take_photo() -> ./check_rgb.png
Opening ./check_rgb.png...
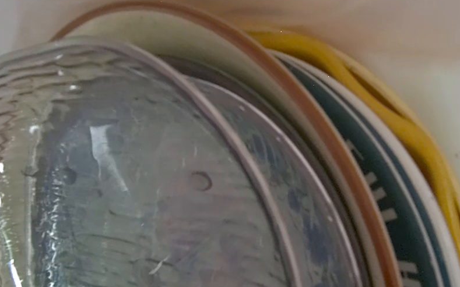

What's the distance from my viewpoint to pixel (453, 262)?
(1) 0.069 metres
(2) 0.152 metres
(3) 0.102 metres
3

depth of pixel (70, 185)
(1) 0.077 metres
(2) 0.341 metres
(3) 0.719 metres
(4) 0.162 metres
4

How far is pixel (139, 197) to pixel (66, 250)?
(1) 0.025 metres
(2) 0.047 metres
2

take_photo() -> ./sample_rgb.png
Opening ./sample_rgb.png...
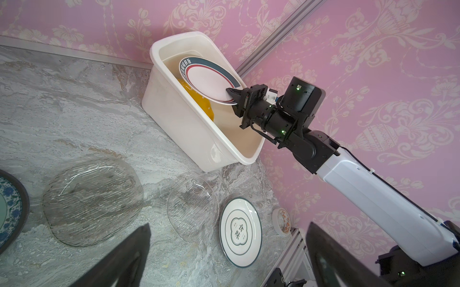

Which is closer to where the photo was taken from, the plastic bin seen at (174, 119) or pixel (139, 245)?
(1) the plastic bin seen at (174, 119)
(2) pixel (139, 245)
2

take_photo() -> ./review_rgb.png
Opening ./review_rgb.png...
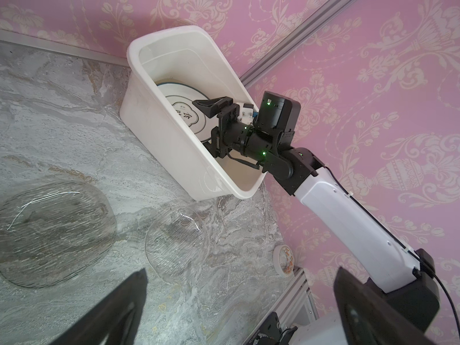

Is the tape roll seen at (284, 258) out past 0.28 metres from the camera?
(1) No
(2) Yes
2

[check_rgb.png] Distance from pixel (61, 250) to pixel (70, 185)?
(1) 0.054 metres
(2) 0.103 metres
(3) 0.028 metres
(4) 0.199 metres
3

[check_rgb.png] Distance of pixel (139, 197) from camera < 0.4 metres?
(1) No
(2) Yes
2

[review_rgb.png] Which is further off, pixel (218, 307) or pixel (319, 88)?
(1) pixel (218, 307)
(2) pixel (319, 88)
2

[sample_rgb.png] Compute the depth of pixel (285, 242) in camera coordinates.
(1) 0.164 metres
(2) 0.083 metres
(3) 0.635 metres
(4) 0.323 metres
3

